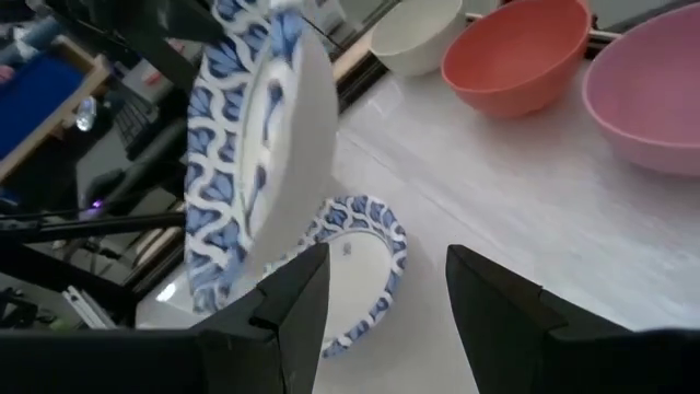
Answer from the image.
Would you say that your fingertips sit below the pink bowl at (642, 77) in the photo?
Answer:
Yes.
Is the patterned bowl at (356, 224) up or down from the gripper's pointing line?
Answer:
Shift down.
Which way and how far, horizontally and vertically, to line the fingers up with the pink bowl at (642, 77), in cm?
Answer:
Correction is 24.9 cm right and 4.8 cm up.
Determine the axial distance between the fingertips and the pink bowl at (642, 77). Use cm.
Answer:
Estimated 23.7 cm.
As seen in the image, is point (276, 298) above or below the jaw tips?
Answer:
Point (276, 298) appears below the jaw tips in the image.
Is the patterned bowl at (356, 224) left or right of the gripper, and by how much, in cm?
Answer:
It's 0.8 cm left.
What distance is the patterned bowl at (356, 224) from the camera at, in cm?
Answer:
Roughly 41.9 cm from the viewpoint.
